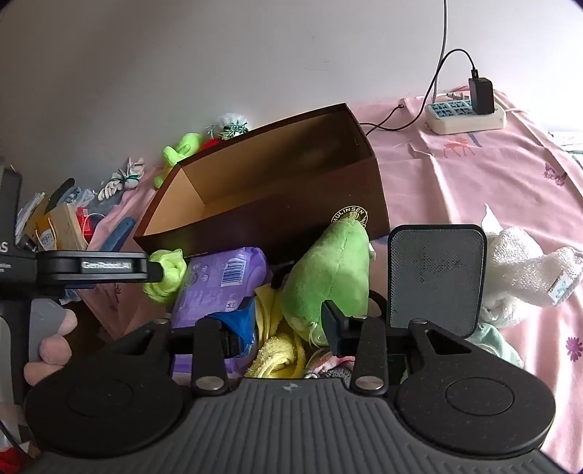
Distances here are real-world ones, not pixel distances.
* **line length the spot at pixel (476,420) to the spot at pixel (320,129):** 45.1 cm
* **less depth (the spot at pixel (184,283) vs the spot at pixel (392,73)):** the spot at pixel (184,283)
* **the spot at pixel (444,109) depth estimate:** 43.3 cm
